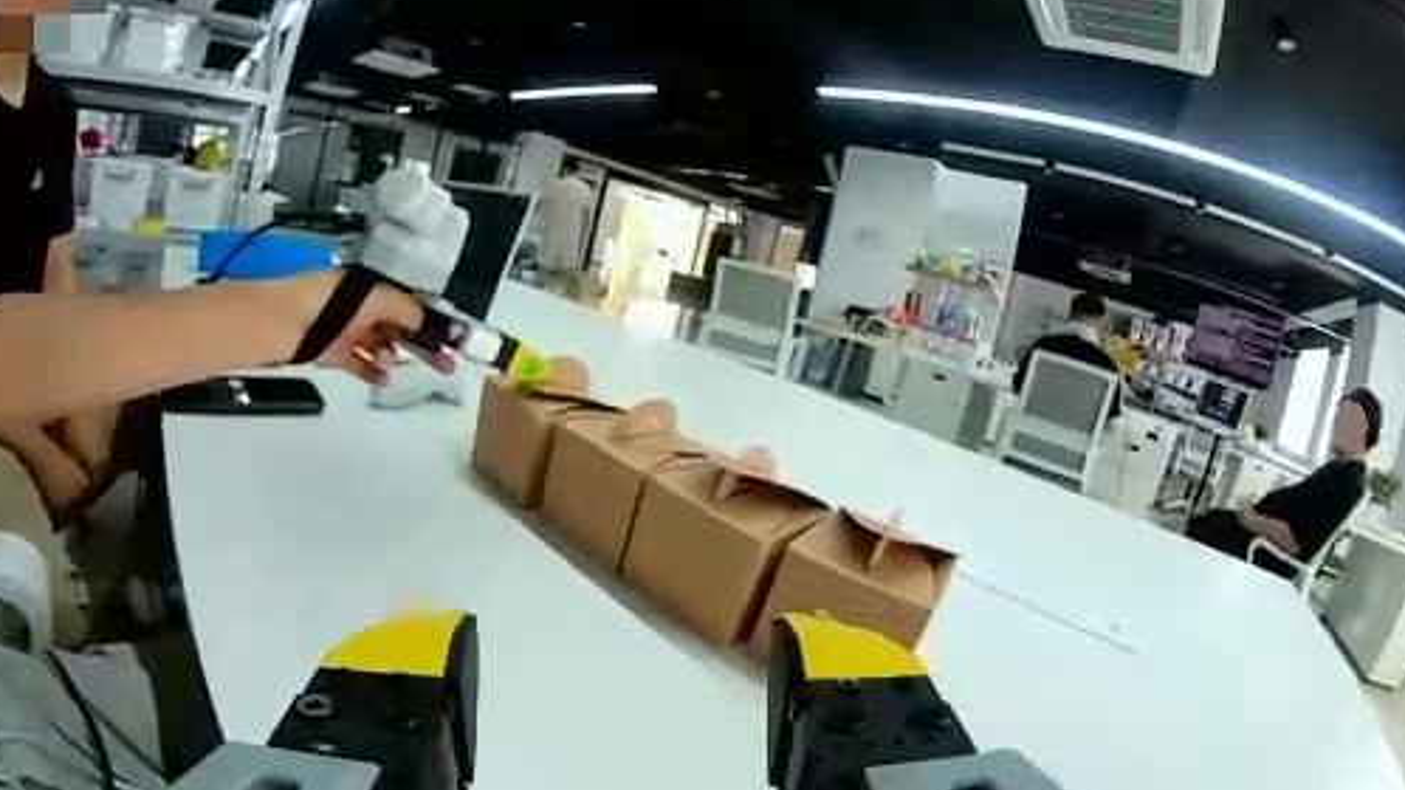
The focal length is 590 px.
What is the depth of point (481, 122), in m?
5.316
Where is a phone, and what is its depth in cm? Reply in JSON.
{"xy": [227, 393], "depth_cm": 48.9}
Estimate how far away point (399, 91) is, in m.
5.160
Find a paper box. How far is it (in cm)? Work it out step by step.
Pixel: (602, 458)
Edges: (562, 532), (660, 401)
Size in pixels = sqrt((660 - 562)^2 + (532 - 401)^2) = 164 px
Physical size: about 12.5 cm
Depth = focal length * physical size / size in pixels = 590 * 12.5 / 164 = 45.0 cm
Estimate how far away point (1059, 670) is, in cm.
31.8
